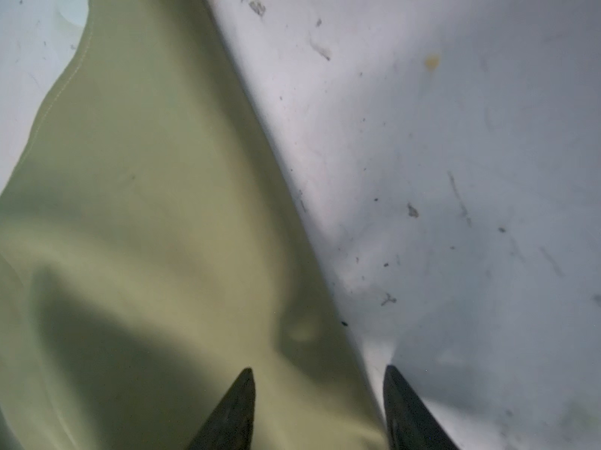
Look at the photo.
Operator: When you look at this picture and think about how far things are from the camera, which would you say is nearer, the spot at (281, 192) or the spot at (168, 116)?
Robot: spot at (281, 192)
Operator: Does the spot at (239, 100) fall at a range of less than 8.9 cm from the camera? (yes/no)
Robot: No
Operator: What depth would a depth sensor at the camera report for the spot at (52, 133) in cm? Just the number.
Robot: 18.0
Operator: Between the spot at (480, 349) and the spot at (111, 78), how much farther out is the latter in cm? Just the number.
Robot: 6.6
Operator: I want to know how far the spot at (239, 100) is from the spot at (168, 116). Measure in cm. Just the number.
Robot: 4.2
